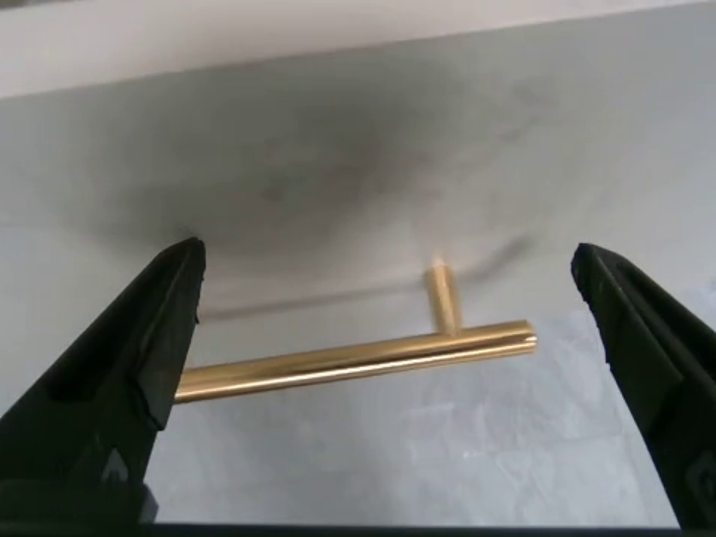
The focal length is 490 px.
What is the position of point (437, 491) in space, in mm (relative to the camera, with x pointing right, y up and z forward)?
(93, -259, 566)

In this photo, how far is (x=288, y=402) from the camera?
60.8 cm

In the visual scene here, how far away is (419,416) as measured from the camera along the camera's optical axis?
587mm

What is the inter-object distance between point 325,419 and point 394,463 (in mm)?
96

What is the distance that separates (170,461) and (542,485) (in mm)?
443

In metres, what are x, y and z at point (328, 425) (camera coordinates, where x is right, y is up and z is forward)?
(-0.035, -0.191, 0.593)

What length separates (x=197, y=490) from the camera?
1.936ft

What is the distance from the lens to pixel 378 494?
22.41 inches

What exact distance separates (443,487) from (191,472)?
0.998ft

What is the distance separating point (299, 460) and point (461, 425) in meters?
0.199

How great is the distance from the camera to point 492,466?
0.568 metres

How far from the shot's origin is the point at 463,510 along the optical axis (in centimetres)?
55.6

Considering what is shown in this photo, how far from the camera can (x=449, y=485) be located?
0.566 m

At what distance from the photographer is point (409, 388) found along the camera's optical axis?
594mm

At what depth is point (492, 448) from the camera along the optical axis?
0.572 m

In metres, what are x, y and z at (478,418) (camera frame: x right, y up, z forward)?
(0.143, -0.179, 0.581)
